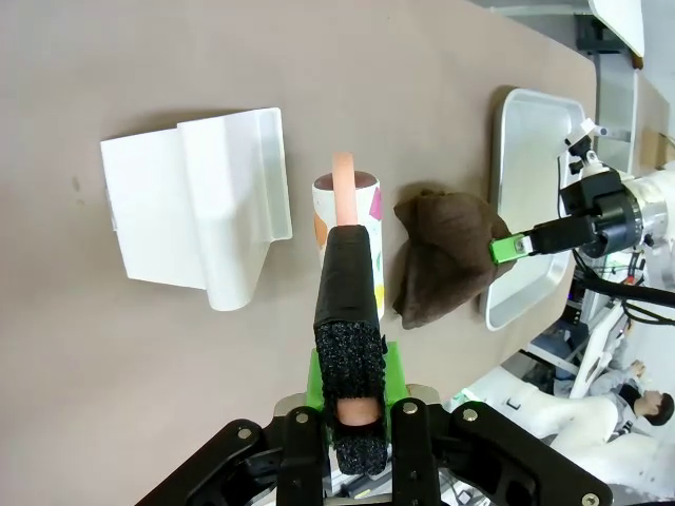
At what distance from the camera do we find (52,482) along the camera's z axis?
25.0 centimetres

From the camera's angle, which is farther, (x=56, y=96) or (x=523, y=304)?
(x=523, y=304)

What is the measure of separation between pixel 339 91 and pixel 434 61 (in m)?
0.13

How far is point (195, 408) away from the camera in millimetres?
329

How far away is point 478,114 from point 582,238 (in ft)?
0.69

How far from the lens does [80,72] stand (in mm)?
186

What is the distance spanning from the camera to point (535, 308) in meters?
0.72

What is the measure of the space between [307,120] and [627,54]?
3.98 m

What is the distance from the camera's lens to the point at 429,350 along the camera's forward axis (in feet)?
1.73

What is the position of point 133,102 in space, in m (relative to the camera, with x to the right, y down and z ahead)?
(-0.146, -0.118, 0.218)

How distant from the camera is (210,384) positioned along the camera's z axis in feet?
1.09

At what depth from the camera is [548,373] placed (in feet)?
8.65

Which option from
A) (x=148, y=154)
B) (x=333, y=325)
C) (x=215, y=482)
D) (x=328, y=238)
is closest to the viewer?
(x=215, y=482)

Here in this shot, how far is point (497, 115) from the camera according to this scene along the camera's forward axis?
0.44 metres

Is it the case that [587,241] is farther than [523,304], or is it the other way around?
[523,304]

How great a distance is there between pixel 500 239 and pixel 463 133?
150 millimetres

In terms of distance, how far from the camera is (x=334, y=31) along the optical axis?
0.29 meters

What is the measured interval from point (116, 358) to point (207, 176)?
188mm

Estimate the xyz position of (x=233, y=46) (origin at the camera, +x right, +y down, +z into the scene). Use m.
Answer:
(-0.083, -0.170, 0.244)

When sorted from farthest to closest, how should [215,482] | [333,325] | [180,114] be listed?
[180,114] > [333,325] > [215,482]

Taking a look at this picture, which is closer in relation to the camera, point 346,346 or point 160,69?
point 346,346

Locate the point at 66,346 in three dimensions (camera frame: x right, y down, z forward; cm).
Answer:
(-21.7, 5.8, 23.9)

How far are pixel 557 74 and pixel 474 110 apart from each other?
27.2 cm
